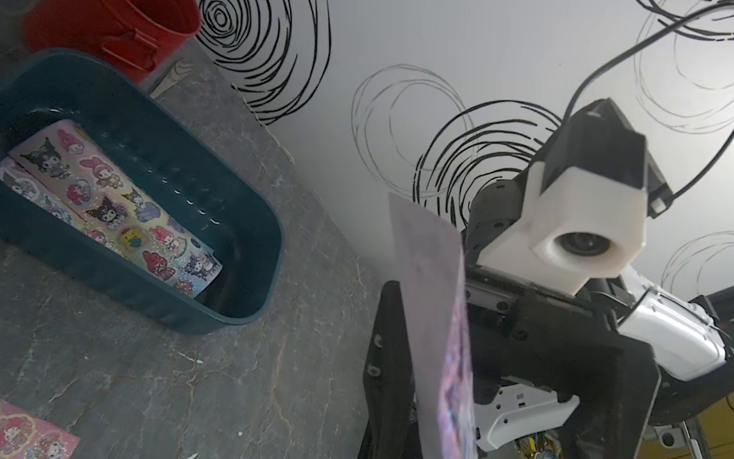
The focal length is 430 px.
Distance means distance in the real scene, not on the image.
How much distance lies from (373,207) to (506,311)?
1.916ft

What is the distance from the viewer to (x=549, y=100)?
2.042ft

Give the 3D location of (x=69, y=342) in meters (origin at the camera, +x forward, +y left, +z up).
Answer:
(0.384, 0.223, -0.085)

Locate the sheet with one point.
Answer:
(439, 341)

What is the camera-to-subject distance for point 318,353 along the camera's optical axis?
0.587m

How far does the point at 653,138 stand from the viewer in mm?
599

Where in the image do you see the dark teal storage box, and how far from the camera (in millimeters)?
(125, 280), 389 millimeters

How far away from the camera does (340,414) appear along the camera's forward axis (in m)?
0.565

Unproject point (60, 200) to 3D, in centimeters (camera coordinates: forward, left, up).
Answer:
(43.0, 24.9, 2.0)

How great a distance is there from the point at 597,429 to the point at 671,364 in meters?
0.275

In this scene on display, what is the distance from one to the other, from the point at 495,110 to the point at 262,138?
0.350m

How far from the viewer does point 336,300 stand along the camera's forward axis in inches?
26.08

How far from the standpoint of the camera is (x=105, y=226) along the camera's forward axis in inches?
17.35

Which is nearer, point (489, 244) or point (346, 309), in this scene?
point (489, 244)

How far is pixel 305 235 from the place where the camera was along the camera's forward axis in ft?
2.218

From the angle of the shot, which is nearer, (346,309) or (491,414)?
(491,414)

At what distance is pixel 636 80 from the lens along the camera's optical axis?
0.574 meters

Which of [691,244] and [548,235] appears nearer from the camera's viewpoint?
[548,235]

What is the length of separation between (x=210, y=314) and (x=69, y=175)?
6.23 inches
